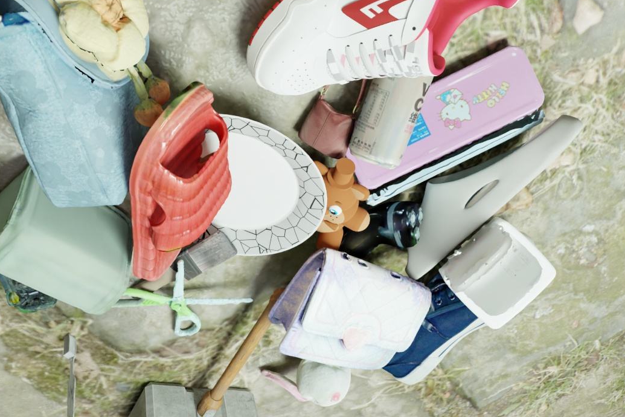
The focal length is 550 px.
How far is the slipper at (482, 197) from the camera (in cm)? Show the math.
Edges: (405, 268), (577, 118)
Physical size parallel to the image plane ~ 26.7 cm
Size in pixels = sqrt((577 - 405)**2 + (268 - 118)**2) = 228 px
Distance from the camera = focal length * physical size / size in pixels = 550 * 26.7 / 228 = 64.4 cm
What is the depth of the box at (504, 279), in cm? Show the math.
Edges: (463, 304), (531, 241)
Physical size parallel to the image plane ~ 10.5 cm
Size in pixels = sqrt((531 - 463)**2 + (304 - 241)**2) = 93 px
Distance from the camera = focal length * physical size / size in pixels = 550 * 10.5 / 93 = 62.1 cm
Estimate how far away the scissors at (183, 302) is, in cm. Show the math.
Edges: (113, 307), (251, 299)
Physical size parallel to the image plane ~ 16.1 cm
Size in pixels = sqrt((251 - 113)**2 + (307 - 299)**2) = 138 px
Distance from the camera = focal length * physical size / size in pixels = 550 * 16.1 / 138 = 64.2 cm
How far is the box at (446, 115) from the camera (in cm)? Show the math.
Edges: (355, 171), (538, 80)
Physical size parallel to the image plane ~ 22.4 cm
Size in pixels = sqrt((538 - 355)**2 + (171 - 80)**2) = 204 px
Distance from the camera = focal length * physical size / size in pixels = 550 * 22.4 / 204 = 60.4 cm
